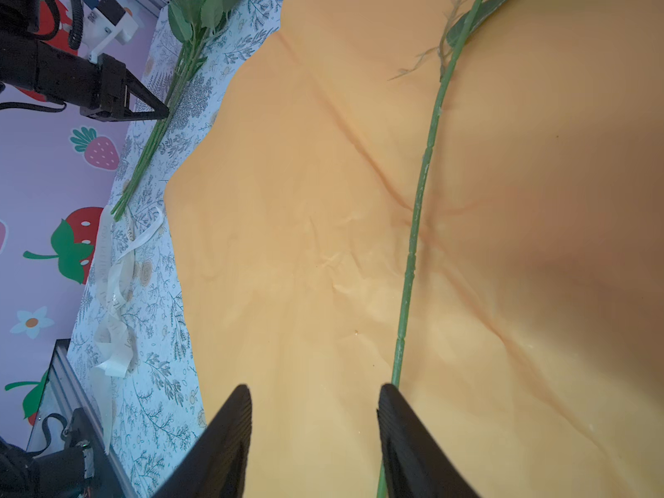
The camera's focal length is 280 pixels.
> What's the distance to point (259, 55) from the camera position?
33.2cm.
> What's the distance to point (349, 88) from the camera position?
25.1cm.
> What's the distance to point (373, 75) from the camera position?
23.8cm.
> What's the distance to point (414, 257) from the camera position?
19.3cm.
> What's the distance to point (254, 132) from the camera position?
31.7cm.
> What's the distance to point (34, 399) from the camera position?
56.7cm.
